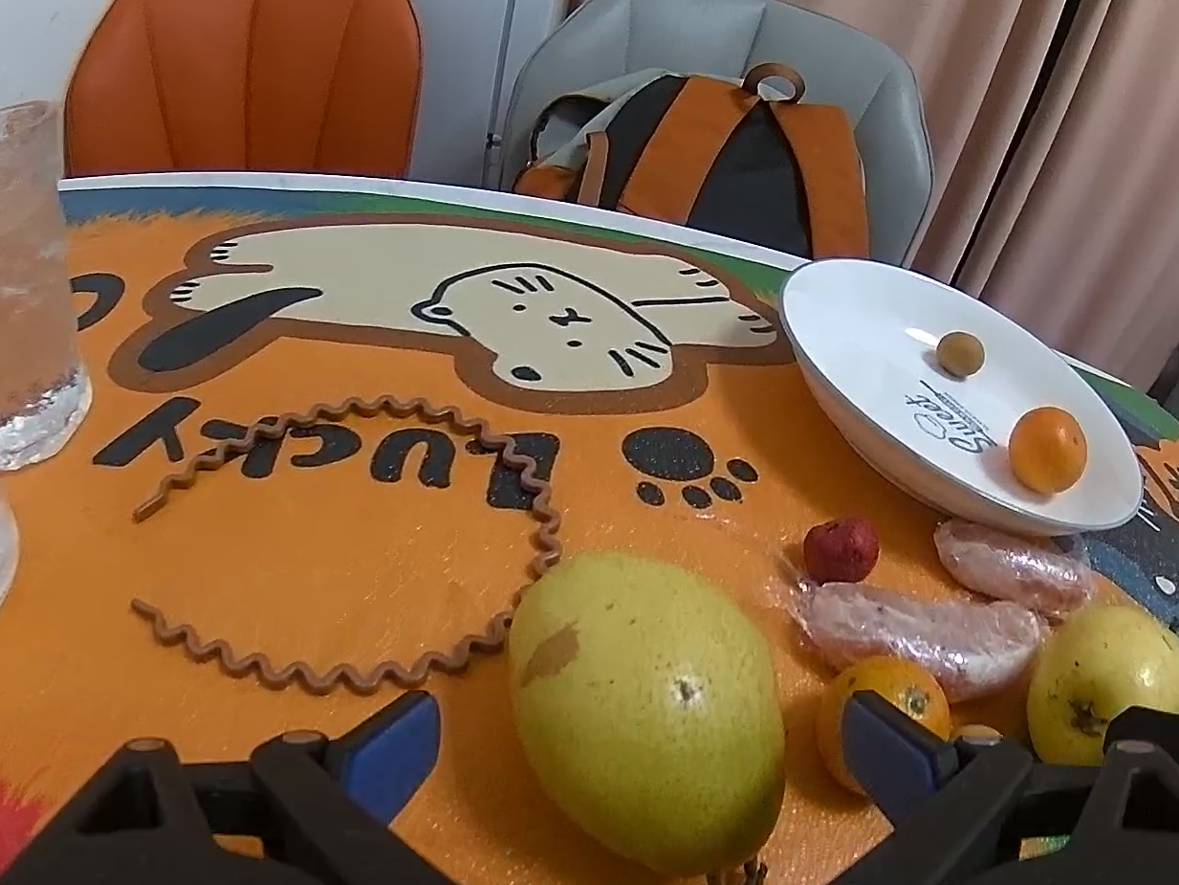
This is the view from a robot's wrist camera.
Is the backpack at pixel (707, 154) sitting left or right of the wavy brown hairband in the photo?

Right.

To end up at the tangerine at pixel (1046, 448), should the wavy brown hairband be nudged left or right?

Right.

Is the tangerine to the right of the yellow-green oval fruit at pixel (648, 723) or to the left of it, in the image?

Right.

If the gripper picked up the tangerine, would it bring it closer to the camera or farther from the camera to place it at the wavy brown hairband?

Closer.

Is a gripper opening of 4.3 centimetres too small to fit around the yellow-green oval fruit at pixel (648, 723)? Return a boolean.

True

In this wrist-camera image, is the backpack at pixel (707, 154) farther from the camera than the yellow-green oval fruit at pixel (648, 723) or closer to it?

Farther.

